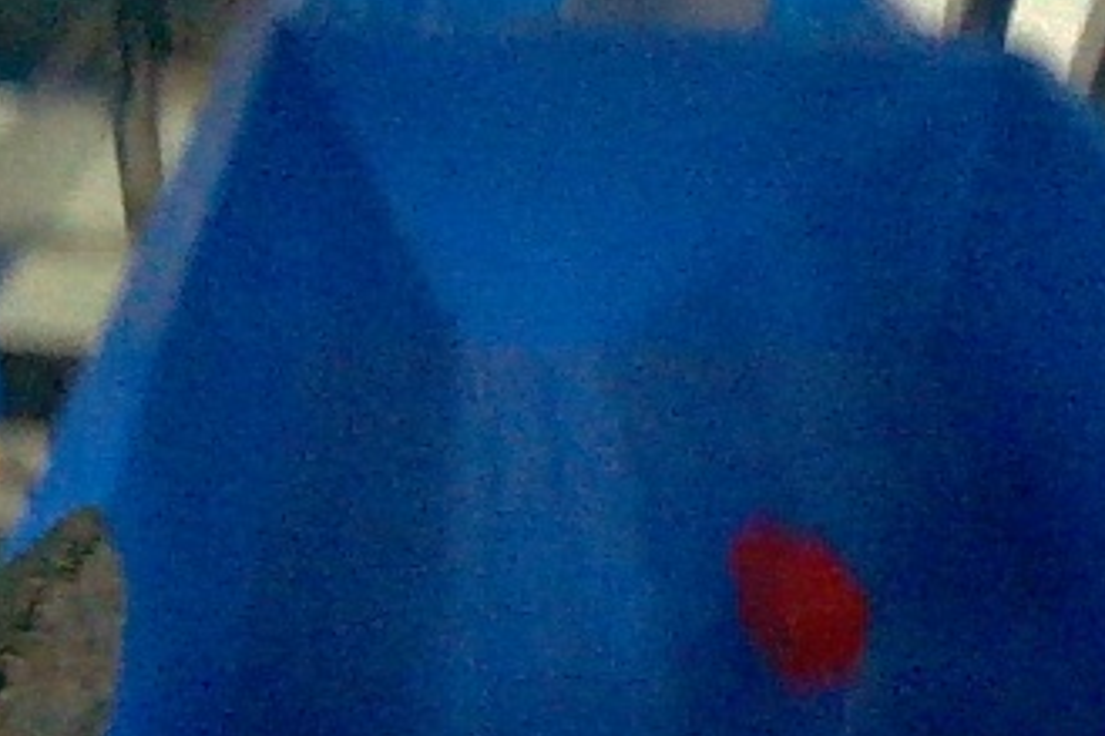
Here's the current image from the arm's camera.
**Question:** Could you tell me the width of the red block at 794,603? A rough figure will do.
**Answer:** 5 cm

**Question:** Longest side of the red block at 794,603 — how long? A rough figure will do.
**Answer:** 7 cm

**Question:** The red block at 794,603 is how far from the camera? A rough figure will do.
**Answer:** 49 cm

